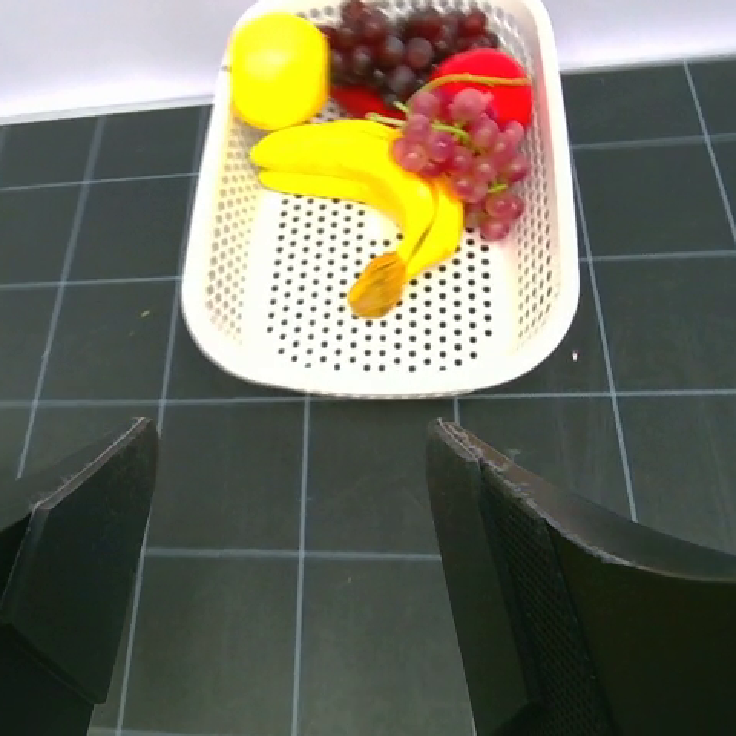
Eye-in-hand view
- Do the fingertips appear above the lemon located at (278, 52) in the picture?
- no
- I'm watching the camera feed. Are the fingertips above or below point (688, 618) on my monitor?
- above
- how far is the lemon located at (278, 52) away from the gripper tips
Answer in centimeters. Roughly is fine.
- 35 cm
